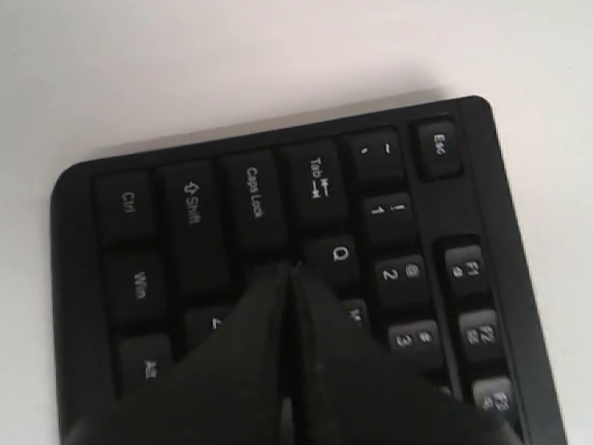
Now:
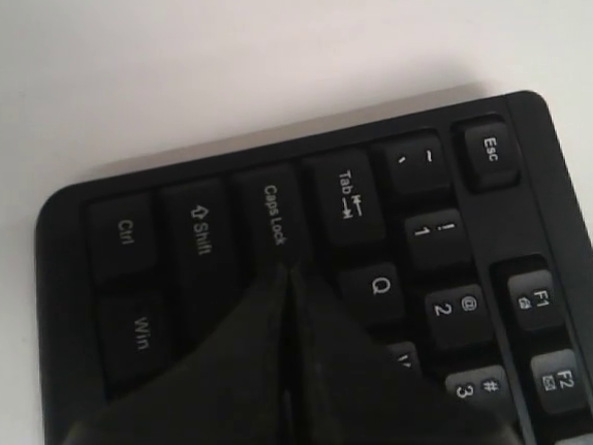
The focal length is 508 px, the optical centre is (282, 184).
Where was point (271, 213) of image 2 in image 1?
[251, 191]
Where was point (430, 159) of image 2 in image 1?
[388, 151]
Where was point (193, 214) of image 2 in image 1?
[186, 189]
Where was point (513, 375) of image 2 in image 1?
[445, 328]
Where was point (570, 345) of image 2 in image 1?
[493, 305]
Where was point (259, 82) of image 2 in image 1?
[247, 77]
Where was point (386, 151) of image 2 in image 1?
[352, 143]
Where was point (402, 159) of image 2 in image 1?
[364, 150]
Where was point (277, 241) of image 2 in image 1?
[256, 214]
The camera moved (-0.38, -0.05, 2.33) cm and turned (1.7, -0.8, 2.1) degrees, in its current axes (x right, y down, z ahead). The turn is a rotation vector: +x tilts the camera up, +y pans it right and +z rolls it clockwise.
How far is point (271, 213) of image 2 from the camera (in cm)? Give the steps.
Match in image 1: (251, 191)
Lens distortion: small
Without the rotation = (251, 191) rotated by (-1.7, 0.8, -2.1) degrees = (259, 207)
Shift in x = 259 - 271 = -12 px
Pixels from centre = 259 - 282 = -23 px
Depth = (focal length * move right - pixels from centre * move ahead) / shift = (508 * (-0.38) - (-23) * 2.33) / (-12) = (-193.04 - (-53.59)) / (-12) = -139.45 / (-12) = 11.6 cm
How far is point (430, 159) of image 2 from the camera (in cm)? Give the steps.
Match in image 1: (388, 151)
Lens distortion: small
Without the rotation = (388, 151) rotated by (-1.7, 0.8, -2.1) degrees = (394, 162)
Shift in x = 394 - 430 = -36 px
Pixels from centre = 394 - 282 = 112 px
Depth = (focal length * move right - pixels from centre * move ahead) / shift = (508 * (-0.38) - 112 * 2.33) / (-36) = (-193.04 - 260.96) / (-36) = -454 / (-36) = 12.6 cm
